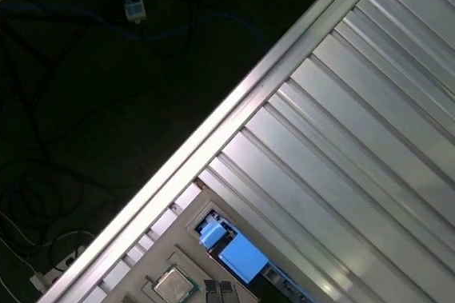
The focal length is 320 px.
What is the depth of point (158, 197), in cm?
36.2
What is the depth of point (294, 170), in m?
0.365
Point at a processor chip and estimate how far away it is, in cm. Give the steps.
Pixel: (173, 287)
Edges: (162, 275), (187, 299)
Size in the image = √((187 − 162)² + (299 − 275)²) = 35 px
Physical size ≈ 3.7 cm
Depth = focal length × physical size ÷ size in the image = 320 × 3.7 ÷ 35 = 33.8 cm
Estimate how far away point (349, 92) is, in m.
0.369
